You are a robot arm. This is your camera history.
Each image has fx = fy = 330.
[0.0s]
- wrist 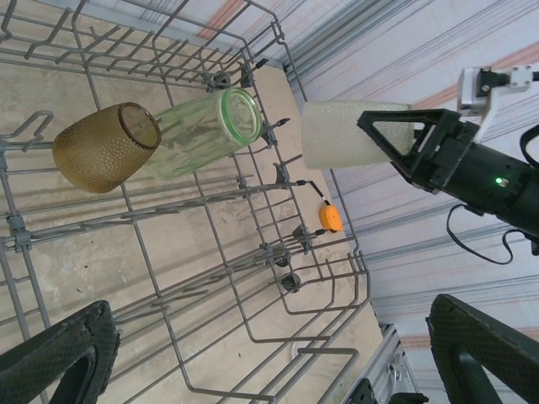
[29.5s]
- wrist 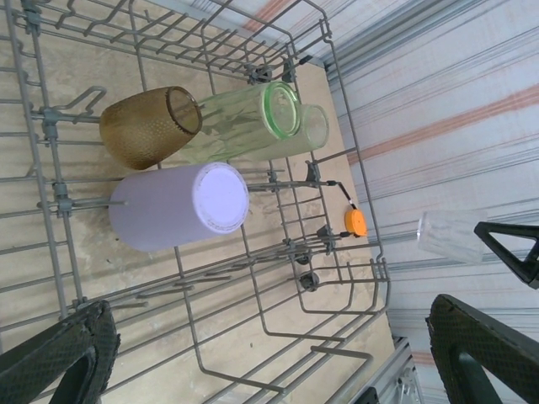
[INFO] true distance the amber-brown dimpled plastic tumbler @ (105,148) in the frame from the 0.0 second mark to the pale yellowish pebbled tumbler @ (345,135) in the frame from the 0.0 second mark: 23.5 cm.
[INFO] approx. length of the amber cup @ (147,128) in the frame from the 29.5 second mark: 10.0 cm.
